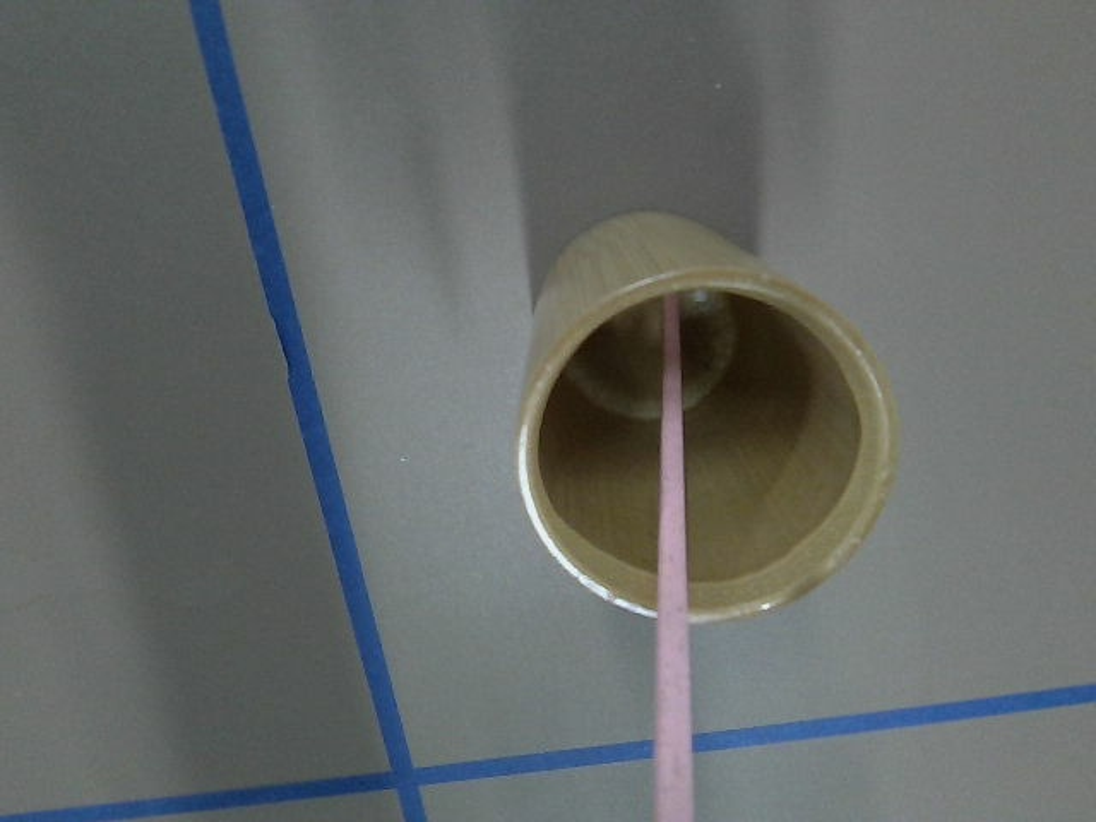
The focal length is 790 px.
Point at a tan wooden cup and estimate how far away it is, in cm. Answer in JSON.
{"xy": [827, 446], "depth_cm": 17.8}
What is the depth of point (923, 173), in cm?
27.2
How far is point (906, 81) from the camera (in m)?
0.26
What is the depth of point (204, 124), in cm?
26.7
